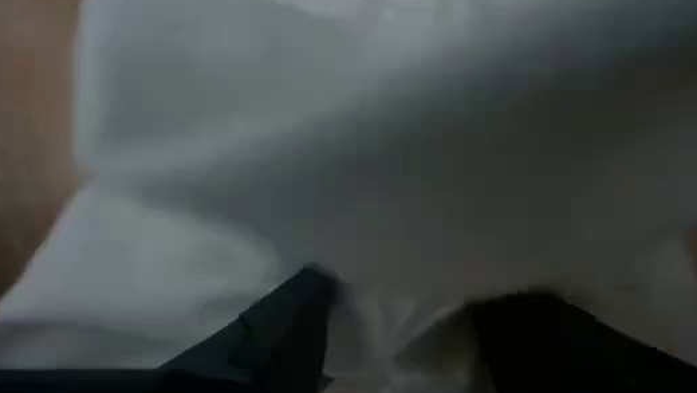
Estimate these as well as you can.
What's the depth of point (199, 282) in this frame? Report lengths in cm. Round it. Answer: 11 centimeters
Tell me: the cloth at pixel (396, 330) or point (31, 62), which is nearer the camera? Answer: The cloth at pixel (396, 330)
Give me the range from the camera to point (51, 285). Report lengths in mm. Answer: 122 millimeters
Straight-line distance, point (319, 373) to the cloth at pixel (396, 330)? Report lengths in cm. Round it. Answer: 2 centimeters
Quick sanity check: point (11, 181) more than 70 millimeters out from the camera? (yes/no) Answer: Yes
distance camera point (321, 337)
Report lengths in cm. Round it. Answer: 9 centimeters
